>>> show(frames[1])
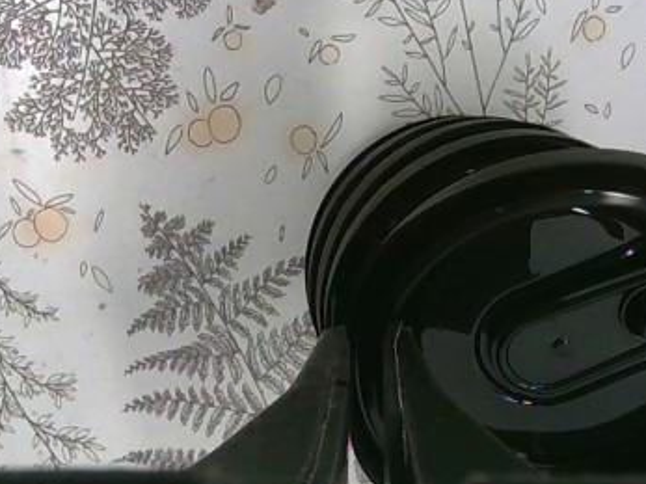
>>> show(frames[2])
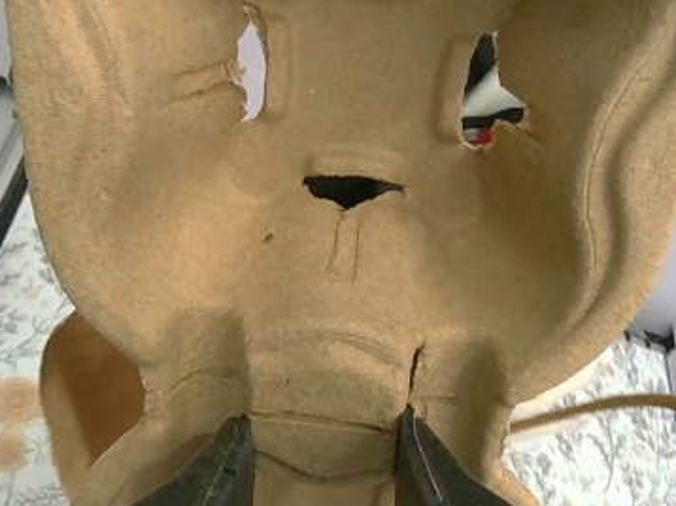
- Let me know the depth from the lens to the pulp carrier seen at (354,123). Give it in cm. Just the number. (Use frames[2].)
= 14.9
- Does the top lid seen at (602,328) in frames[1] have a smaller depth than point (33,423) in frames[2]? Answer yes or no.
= yes
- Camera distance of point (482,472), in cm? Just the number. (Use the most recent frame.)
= 13.7
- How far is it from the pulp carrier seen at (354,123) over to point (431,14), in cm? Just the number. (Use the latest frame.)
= 2.5
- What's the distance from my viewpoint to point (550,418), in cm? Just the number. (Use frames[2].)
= 70.9
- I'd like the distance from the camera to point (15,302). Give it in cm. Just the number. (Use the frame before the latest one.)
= 22.8
